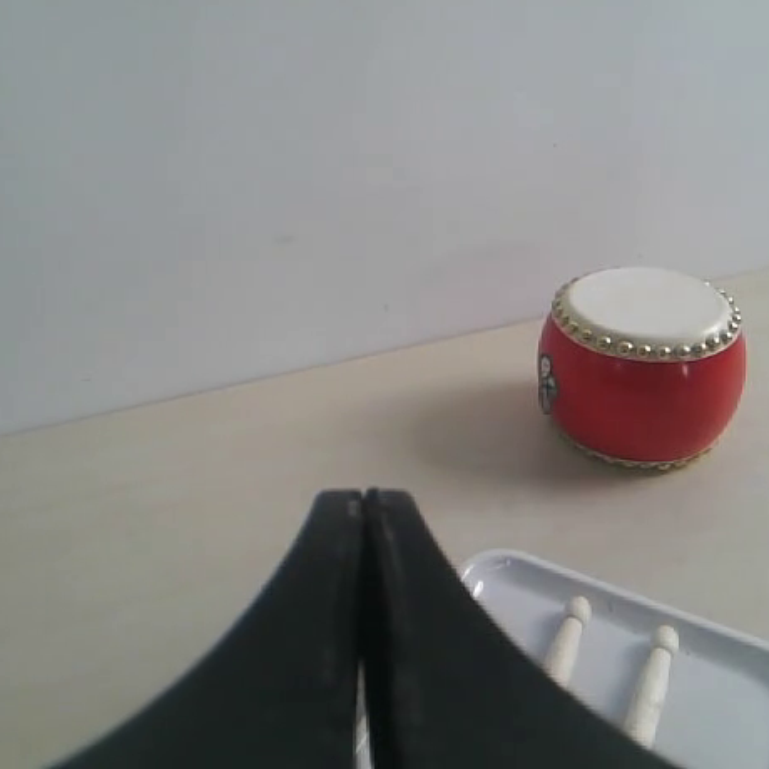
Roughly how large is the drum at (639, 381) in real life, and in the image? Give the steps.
Physical size ≈ 14.6 cm
Edge pixels: (632, 466), (650, 268)
Size in pixels = √((650 − 632)² + (466 − 268)²) = 199 px
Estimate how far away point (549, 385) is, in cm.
58.6
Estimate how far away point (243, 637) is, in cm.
7.8
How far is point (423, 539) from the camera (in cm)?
10.0
